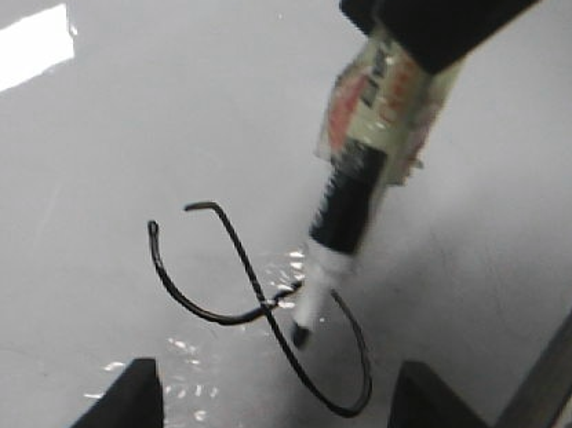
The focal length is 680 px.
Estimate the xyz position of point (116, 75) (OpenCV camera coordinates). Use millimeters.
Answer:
(-67, -55, 269)

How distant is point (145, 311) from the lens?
0.24 meters

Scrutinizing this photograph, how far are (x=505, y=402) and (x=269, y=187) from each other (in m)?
0.14

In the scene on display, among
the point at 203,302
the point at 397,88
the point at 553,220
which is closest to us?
the point at 397,88

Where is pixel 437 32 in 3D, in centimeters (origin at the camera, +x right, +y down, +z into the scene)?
(3.3, -4.0, 15.1)

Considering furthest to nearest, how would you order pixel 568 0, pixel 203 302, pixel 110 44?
pixel 568 0
pixel 110 44
pixel 203 302

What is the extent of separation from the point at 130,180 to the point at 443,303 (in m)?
0.15

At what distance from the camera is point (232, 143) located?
0.931ft

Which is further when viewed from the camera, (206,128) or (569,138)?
(569,138)

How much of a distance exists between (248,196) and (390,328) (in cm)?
8.2

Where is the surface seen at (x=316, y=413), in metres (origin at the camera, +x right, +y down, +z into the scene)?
(0.011, 0.075, 0.255)

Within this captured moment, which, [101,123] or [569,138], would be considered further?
[569,138]

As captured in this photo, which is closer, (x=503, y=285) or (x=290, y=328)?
(x=290, y=328)

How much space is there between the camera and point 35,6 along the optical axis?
10.34 inches

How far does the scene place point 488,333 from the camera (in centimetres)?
31.1

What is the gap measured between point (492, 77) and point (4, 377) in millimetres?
298

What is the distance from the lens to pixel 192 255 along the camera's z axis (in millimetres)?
256

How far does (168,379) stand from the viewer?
9.20 inches

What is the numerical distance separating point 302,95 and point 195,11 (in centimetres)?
6.0

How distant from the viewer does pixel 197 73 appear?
11.37 inches

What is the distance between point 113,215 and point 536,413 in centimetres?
20.0

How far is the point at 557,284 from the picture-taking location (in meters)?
0.35

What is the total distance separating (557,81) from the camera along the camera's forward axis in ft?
1.36
